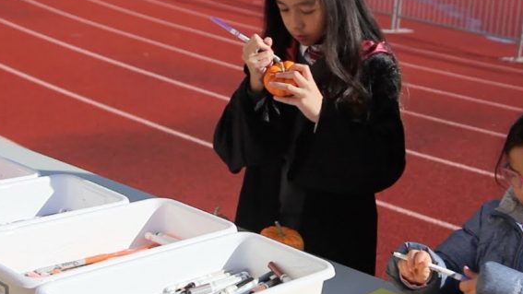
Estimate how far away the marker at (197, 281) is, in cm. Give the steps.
Edges: (162, 291), (229, 271)
Real span parallel to the image plane ~ 15.7 cm
Span in pixels = sqrt((229 - 162)**2 + (291 - 271)**2) = 70 px
Focal length ~ 890 px
Depth = focal length * real span / span in pixels = 890 * 15.7 / 70 = 199.6 cm
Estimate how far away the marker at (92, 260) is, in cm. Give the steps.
Edges: (28, 277), (159, 244)
Real span parallel to the image plane ~ 31.5 cm
Span in pixels = sqrt((159 - 28)**2 + (277 - 244)**2) = 135 px
Depth = focal length * real span / span in pixels = 890 * 31.5 / 135 = 207.7 cm
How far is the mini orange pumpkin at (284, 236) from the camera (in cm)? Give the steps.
Edges: (261, 229), (304, 246)
Real span parallel to the image plane ~ 12.1 cm
Span in pixels = sqrt((304 - 261)**2 + (246 - 229)**2) = 46 px
Depth = focal length * real span / span in pixels = 890 * 12.1 / 46 = 234.1 cm
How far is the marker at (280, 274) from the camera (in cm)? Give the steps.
Edges: (268, 262), (287, 281)
Real span parallel to the image plane ~ 6.2 cm
Span in pixels = sqrt((287 - 268)**2 + (281 - 262)**2) = 27 px
Depth = focal length * real span / span in pixels = 890 * 6.2 / 27 = 204.4 cm
